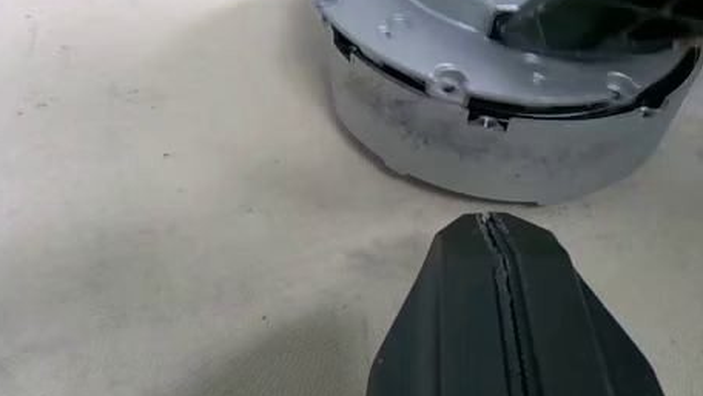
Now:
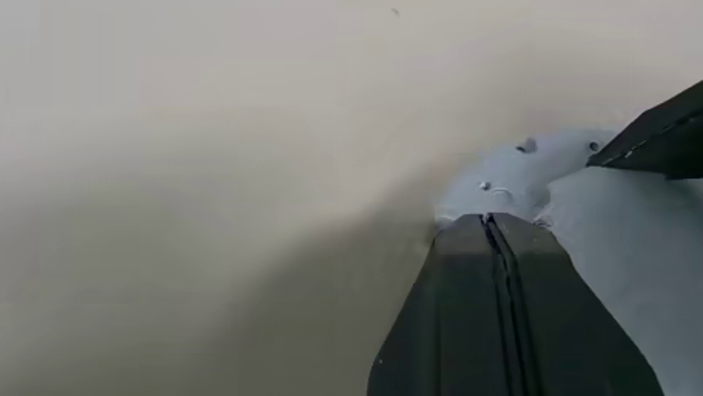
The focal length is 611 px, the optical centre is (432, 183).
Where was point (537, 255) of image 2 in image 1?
on the gripper
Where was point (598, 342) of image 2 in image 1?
on the gripper
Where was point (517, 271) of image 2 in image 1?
on the gripper
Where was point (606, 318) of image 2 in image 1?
on the gripper
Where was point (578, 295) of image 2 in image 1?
on the gripper
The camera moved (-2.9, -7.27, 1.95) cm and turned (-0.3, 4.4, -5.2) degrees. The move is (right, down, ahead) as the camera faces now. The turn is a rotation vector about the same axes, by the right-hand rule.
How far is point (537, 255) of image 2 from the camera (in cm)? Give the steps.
Match in image 1: it moves with the camera, so can't triangulate
Estimated depth ~ 7.5 cm
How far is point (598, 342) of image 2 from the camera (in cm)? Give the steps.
Match in image 1: it moves with the camera, so can't triangulate
Estimated depth ~ 6.4 cm
